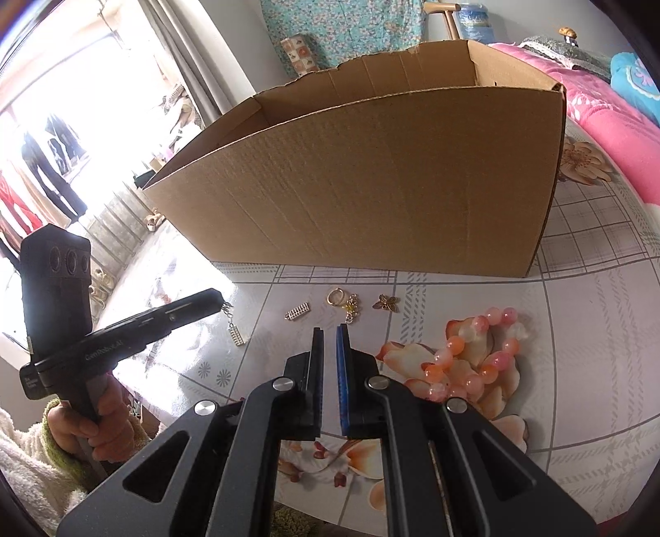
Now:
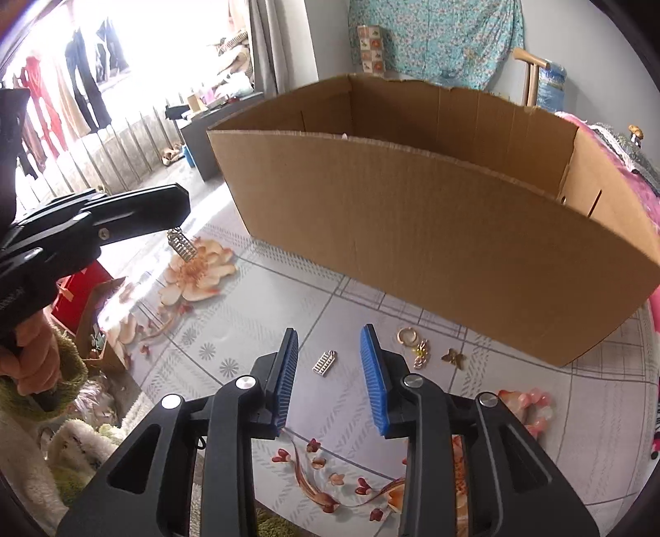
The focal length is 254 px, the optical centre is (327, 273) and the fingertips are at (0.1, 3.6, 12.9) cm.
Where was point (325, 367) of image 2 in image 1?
[271, 348]
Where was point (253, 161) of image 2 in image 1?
[176, 194]
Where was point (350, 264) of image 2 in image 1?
[284, 252]
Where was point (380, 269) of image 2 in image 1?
[307, 247]
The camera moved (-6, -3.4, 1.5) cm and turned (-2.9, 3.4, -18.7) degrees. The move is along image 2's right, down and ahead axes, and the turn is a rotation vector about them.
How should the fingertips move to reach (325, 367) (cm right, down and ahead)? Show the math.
In image 1: (271, 348)
Lens distortion: small
Corrected for the turn = (271, 348) rotated by (2.9, -3.4, 18.7) degrees = (237, 311)
Shift in x = 237 - 325 = -88 px
Pixels from centre = 237 - 327 = -90 px
Depth = (focal length · move right - pixels from centre · move ahead) / shift = (254 · (-6) - (-90) · 1.5) / (-88) = (-1524 - (-135)) / (-88) = -1389 / (-88) = 15.8 cm
Right of the camera ≈ -0.1 cm
Down from the camera ≈ 6.2 cm
From the fingertips = (right, down, depth) - fingertips = (-0.1, 6.2, 15.8) - (0.1, 3.6, 12.9) = (-0.2, 2.6, 2.9) cm
Between the fingers? no
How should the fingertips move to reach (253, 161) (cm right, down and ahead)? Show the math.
In image 1: (176, 194)
Lens distortion: too large to triangulate
Estimated depth ≈ 14.7 cm
Right of the camera ≈ -4.8 cm
Down from the camera ≈ -7.2 cm
From the fingertips = (right, down, depth) - fingertips = (-4.8, -7.2, 14.7) - (0.1, 3.6, 12.9) = (-4.9, -10.8, 1.8) cm
Between the fingers? no
